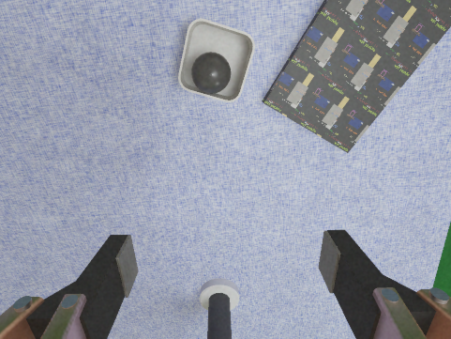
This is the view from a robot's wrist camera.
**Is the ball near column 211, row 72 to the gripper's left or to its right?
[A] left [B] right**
A

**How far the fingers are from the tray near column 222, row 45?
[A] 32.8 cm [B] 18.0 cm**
A

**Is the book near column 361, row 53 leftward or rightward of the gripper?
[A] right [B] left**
A

